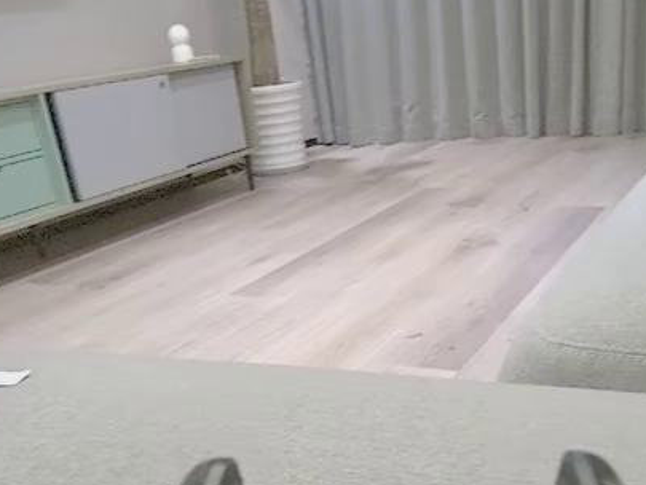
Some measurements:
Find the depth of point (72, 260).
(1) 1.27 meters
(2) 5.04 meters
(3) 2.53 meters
3
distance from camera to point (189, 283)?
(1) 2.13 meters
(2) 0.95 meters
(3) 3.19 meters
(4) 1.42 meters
1
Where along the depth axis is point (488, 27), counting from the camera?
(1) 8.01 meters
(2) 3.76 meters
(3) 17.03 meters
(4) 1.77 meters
2
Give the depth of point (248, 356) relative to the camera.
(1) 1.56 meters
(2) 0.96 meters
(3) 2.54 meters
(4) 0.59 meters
1
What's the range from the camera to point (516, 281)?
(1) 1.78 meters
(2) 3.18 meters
1
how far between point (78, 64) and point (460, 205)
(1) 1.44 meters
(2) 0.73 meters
1
